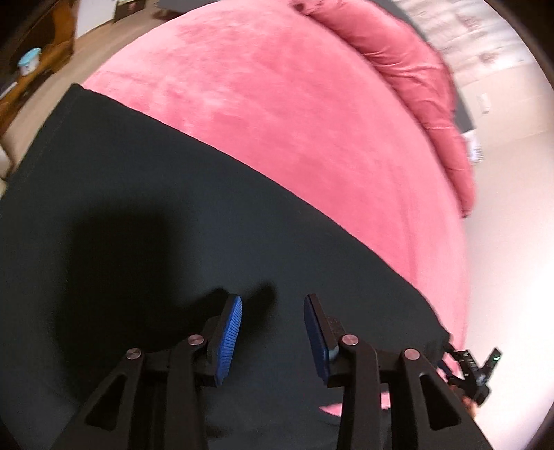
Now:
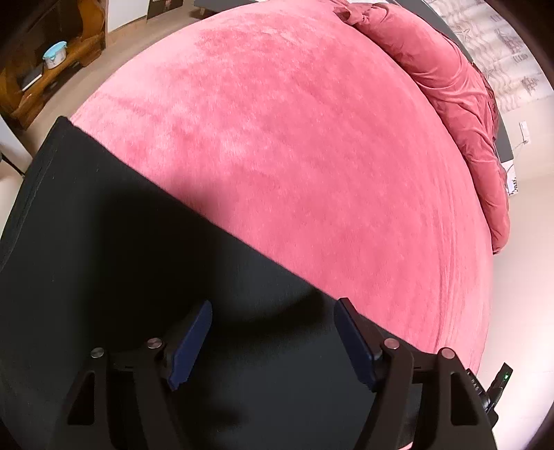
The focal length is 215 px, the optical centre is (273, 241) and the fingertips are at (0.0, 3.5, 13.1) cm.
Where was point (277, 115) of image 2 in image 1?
[243, 82]
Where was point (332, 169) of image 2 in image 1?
[289, 116]
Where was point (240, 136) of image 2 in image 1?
[217, 95]
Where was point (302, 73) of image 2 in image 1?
[262, 54]
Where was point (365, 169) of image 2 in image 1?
[317, 119]
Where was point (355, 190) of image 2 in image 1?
[309, 131]
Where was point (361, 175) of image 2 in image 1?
[314, 122]
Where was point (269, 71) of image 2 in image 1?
[235, 53]
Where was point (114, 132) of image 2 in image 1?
[119, 94]
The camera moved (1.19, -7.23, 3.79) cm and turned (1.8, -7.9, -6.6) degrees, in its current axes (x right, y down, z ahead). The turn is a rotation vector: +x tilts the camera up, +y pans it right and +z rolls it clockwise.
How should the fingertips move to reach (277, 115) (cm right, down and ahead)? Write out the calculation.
Same point in image 1: (243, 82)
Lens distortion: too large to triangulate
Estimated depth ≈ 17.7 cm
Right of the camera ≈ 0.4 cm
Down from the camera ≈ -11.9 cm
Offset = (right, down, depth) - fingertips = (0.4, -11.9, 17.7) - (0.0, 3.5, 13.1) = (0.4, -15.4, 4.6) cm
Between the fingers? no
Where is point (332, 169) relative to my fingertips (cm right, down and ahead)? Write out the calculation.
Same point in image 1: (289, 116)
Lens distortion: too large to triangulate
Estimated depth ≈ 19.6 cm
Right of the camera ≈ 5.8 cm
Down from the camera ≈ -7.1 cm
Offset = (right, down, depth) - fingertips = (5.8, -7.1, 19.6) - (0.0, 3.5, 13.1) = (5.8, -10.6, 6.5) cm
Between the fingers? no
